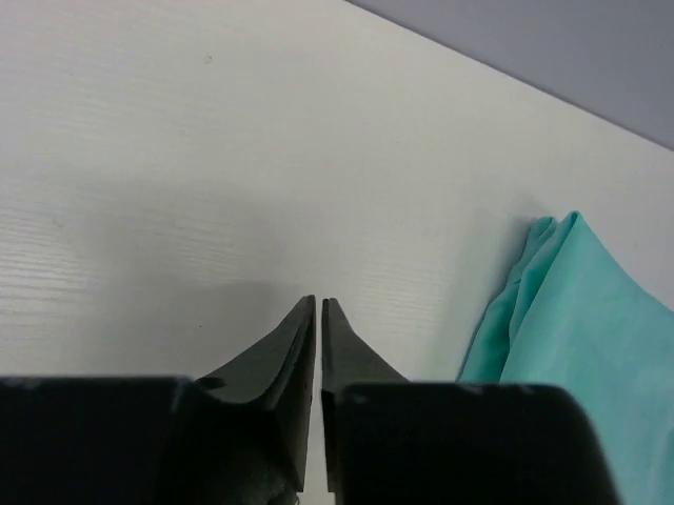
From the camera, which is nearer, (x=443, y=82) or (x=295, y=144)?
(x=295, y=144)

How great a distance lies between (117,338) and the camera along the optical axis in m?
0.166

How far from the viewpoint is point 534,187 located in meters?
0.277

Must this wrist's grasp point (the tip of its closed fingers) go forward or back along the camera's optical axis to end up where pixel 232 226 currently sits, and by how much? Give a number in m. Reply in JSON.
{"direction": "forward", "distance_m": 0.038}

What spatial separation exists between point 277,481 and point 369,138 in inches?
7.28

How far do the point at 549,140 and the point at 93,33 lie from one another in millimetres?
273

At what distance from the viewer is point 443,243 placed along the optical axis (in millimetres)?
241

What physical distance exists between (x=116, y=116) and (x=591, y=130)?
1.032 feet

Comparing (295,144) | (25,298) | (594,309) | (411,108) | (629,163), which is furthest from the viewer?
(629,163)

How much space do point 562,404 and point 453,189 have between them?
225 mm

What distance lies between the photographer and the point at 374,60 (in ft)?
0.728

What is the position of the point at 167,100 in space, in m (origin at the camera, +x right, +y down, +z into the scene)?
(-0.071, -0.067, 0.176)

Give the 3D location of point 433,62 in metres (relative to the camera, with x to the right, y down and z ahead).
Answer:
(0.057, -0.114, 0.240)

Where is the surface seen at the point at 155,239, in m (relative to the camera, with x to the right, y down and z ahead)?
(-0.075, -0.008, 0.173)

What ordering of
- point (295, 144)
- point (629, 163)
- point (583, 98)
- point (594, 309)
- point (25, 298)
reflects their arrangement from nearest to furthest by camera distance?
point (25, 298) < point (295, 144) < point (594, 309) < point (583, 98) < point (629, 163)

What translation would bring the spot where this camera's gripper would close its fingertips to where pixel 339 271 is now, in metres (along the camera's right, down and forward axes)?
(0.007, -0.010, 0.062)

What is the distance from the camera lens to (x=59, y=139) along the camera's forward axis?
158 mm

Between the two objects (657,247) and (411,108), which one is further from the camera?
(657,247)

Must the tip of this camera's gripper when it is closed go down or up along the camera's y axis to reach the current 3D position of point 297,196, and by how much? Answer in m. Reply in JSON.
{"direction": "up", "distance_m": 0.047}

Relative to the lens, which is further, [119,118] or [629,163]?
[629,163]

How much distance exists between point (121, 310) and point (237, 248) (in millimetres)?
54

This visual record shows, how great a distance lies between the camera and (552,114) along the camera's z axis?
0.286 metres

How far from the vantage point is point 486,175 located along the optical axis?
257 mm

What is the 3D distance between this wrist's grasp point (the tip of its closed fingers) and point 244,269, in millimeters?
55

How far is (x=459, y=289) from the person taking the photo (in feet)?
0.808

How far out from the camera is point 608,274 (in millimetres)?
259

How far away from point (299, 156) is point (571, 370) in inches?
7.83
